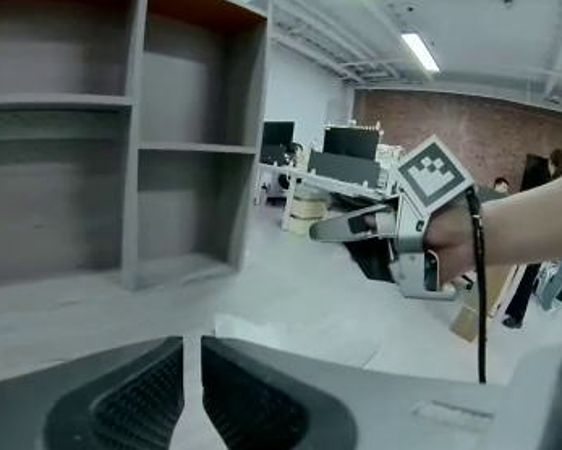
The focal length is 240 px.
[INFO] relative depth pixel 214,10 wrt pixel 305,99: -161.2 inches.
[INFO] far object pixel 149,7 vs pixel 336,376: Pixel 149,7.
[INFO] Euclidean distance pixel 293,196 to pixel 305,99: 93.4 inches.
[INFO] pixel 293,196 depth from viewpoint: 125.5 inches.
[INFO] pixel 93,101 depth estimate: 9.4 inches.
